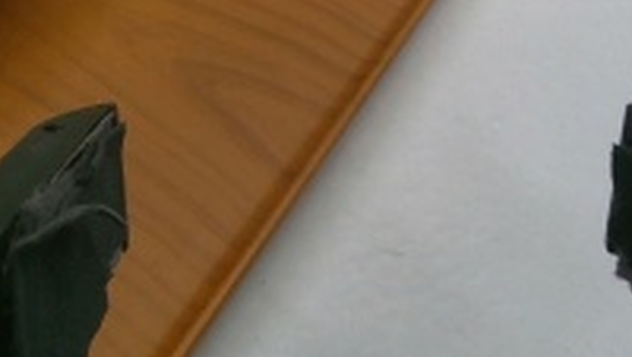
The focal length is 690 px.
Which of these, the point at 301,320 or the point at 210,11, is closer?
the point at 301,320

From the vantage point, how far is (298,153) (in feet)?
0.59

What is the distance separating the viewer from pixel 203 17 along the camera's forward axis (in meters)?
0.20

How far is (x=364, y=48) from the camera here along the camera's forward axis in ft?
0.65

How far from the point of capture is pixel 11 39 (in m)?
0.19

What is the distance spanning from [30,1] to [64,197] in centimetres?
14.7

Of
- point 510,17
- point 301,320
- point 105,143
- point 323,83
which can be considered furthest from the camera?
point 510,17

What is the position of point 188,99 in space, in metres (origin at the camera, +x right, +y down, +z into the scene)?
(-0.035, -0.022, 0.187)

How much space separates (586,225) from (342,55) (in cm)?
8.0

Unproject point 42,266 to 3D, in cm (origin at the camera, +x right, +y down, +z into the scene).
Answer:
(-2.9, 0.9, 7.3)

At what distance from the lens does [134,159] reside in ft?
0.58

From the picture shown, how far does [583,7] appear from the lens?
0.22m

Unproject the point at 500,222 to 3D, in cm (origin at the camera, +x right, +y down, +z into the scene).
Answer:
(4.7, 1.1, 17.7)

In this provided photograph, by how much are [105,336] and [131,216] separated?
0.03 meters

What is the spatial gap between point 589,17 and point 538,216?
0.252ft

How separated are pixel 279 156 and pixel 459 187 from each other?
48mm

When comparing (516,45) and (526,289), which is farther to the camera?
(516,45)

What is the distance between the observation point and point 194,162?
178mm

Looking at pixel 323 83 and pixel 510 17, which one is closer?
pixel 323 83

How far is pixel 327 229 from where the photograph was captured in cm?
17.3

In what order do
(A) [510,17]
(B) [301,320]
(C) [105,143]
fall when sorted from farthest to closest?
(A) [510,17] → (B) [301,320] → (C) [105,143]

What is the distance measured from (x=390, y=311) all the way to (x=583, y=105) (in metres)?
0.09

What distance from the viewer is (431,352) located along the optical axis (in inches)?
6.31
